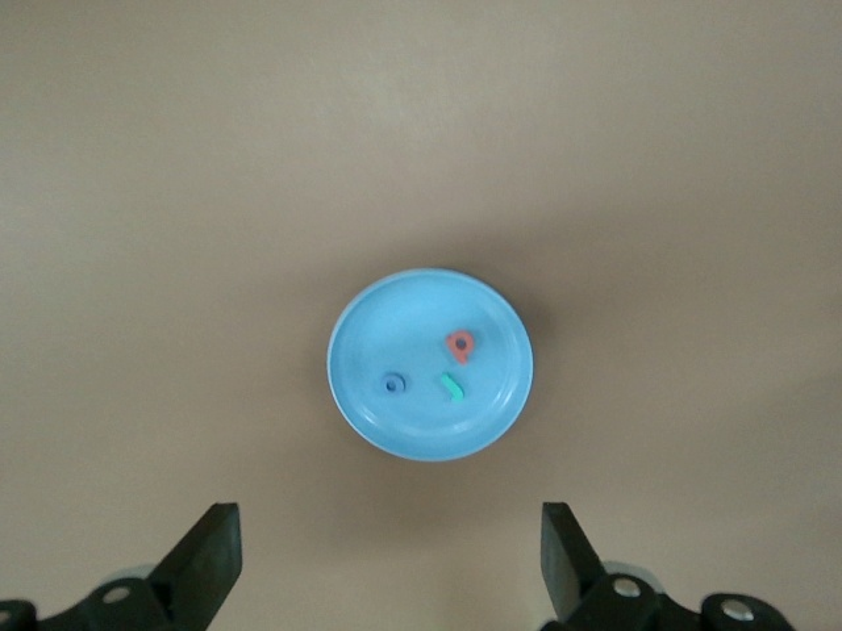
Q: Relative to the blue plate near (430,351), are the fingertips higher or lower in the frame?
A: lower
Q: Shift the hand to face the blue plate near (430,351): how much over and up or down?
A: right 0.015 metres, up 0.002 metres
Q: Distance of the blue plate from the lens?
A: 0.505 metres
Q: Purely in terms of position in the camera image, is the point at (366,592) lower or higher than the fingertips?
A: lower
